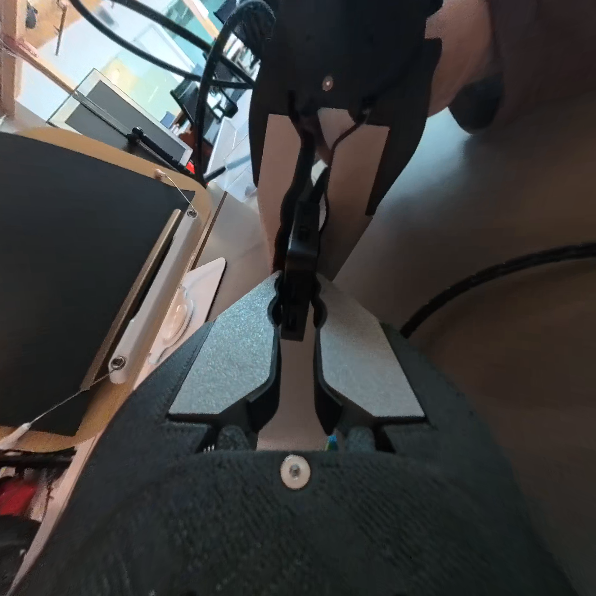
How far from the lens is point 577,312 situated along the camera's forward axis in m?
0.118

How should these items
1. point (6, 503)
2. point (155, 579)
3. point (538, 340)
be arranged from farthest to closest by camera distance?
1. point (6, 503)
2. point (538, 340)
3. point (155, 579)

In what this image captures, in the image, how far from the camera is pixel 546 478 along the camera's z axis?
10.2cm

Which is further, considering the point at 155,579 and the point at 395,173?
the point at 395,173

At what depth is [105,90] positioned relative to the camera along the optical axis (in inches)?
28.55

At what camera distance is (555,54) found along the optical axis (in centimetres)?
15.6

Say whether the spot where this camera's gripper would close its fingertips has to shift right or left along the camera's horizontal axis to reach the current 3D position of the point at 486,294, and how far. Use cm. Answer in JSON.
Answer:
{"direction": "right", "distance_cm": 11.0}

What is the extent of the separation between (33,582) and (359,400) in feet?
0.222

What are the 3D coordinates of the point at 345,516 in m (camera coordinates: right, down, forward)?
(0.008, 0.039, 0.044)

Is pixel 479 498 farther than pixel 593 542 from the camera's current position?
No

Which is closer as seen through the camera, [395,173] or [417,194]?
[395,173]

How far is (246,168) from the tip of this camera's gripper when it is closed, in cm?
21.0

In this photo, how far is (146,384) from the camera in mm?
72

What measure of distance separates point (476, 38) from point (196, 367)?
24.0 centimetres

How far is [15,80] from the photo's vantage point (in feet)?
14.309

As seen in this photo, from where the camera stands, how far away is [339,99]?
0.401 feet

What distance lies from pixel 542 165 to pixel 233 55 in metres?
4.800

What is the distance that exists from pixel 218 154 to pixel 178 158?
0.656m

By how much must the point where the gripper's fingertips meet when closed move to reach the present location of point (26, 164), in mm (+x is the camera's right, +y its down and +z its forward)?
(-309, -136, 133)

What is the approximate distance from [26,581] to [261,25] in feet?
6.543

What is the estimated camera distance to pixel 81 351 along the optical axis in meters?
0.229

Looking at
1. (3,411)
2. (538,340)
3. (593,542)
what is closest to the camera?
(593,542)

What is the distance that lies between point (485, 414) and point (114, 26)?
795.2 centimetres

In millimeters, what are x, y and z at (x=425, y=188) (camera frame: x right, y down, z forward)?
(107, -92, 211)

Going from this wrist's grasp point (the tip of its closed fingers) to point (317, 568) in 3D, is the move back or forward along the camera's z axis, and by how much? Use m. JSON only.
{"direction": "back", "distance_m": 0.113}

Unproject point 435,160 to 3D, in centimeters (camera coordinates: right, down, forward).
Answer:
(11.9, -11.9, 21.7)

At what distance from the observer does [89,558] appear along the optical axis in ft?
0.131
